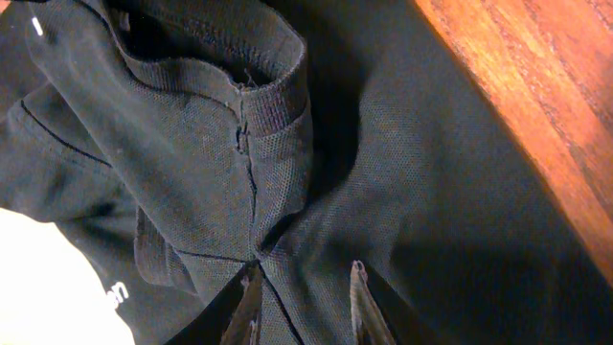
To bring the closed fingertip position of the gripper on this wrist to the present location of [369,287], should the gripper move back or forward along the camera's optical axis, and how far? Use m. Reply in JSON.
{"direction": "back", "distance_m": 0.018}

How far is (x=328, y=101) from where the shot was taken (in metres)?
0.13

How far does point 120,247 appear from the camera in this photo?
15.7 centimetres

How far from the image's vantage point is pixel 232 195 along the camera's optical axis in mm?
112

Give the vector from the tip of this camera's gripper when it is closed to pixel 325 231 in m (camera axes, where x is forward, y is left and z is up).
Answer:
(0.025, -0.008, 0.012)

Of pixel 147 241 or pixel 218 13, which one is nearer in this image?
pixel 218 13

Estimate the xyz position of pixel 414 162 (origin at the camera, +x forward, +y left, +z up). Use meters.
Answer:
(0.116, -0.041, 0.003)

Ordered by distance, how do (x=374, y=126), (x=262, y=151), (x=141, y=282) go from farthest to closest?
(x=141, y=282) → (x=374, y=126) → (x=262, y=151)

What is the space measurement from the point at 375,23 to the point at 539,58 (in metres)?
0.07

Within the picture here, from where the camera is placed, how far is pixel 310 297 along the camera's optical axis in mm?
115

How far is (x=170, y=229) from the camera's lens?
12.1 centimetres

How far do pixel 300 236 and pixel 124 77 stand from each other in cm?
8.8

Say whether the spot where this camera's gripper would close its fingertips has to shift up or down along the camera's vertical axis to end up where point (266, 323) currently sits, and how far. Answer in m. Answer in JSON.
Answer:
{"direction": "down", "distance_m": 0.022}

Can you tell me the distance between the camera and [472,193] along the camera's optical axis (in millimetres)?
116

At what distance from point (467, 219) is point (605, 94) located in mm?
69

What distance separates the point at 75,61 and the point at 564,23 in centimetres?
19.9

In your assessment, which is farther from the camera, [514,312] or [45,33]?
[45,33]

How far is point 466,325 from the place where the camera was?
11.0cm

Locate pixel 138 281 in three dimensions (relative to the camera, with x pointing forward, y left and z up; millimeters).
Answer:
(149, 80, -53)

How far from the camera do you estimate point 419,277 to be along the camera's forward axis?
113mm

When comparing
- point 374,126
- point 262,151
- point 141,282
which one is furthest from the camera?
point 141,282

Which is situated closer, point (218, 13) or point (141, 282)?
point (218, 13)

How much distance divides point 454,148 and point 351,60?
53 mm

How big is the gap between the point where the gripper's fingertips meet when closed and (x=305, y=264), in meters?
0.02

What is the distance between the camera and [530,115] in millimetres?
119

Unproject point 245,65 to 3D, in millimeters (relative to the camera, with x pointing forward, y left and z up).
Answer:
(107, 20, 36)

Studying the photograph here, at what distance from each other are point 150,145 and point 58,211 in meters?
0.09
